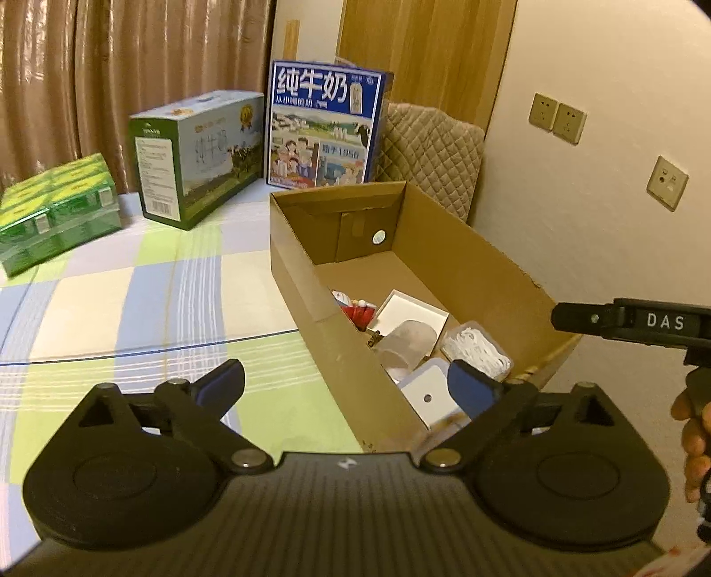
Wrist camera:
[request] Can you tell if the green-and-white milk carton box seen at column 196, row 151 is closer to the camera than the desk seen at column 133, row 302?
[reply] no
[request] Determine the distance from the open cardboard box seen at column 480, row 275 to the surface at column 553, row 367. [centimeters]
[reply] around 15.9 cm
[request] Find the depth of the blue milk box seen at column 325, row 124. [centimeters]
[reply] around 58.7 cm
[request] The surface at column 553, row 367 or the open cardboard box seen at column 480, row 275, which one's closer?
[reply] the surface at column 553, row 367
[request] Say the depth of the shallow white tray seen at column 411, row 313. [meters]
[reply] around 0.446 m
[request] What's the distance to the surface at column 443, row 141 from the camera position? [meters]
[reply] around 0.773 m
